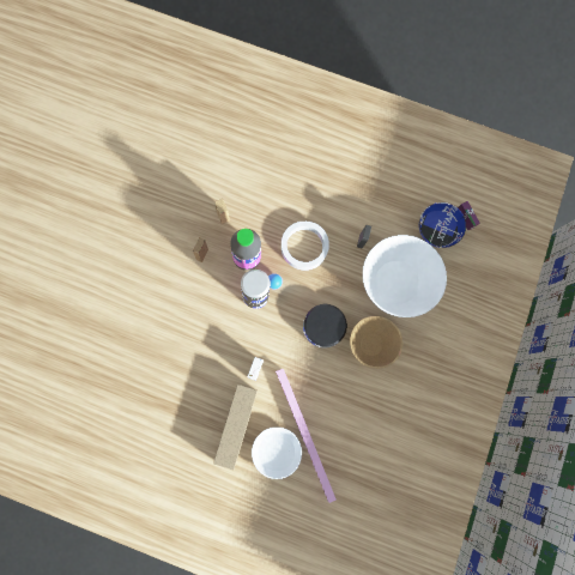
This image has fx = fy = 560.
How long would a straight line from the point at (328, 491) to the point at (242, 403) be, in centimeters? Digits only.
23.1
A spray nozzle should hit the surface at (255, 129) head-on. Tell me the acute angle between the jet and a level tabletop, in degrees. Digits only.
90
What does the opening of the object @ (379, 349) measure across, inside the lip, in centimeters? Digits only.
9.4
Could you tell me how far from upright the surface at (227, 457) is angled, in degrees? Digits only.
90
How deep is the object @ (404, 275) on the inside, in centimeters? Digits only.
6.2
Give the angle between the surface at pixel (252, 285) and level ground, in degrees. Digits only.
1
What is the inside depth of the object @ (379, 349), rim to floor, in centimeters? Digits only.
4.7
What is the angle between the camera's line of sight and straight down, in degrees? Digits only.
11
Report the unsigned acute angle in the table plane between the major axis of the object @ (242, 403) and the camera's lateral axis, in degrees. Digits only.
74
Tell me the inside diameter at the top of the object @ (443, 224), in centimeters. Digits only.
9.3
